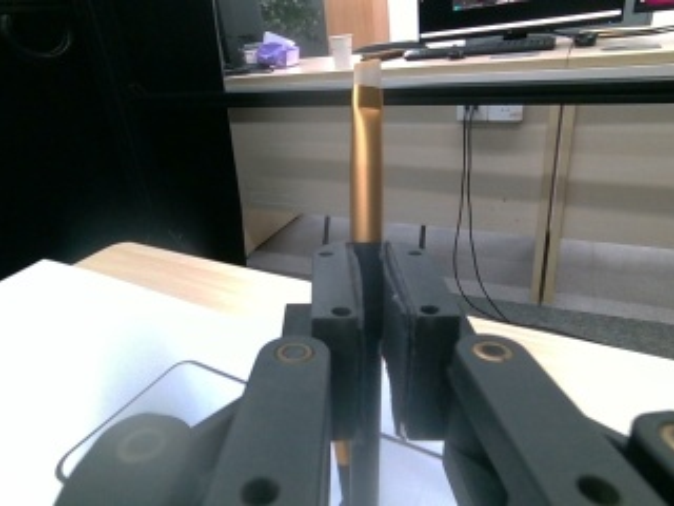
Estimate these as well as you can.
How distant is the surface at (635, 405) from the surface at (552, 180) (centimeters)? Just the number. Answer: 111.6
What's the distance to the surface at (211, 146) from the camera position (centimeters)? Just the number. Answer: 130.0
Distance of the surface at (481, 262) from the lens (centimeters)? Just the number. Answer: 172.6
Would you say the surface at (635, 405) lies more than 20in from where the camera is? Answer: no
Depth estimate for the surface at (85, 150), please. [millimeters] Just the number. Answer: 1368
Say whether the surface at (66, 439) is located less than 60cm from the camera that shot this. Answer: yes
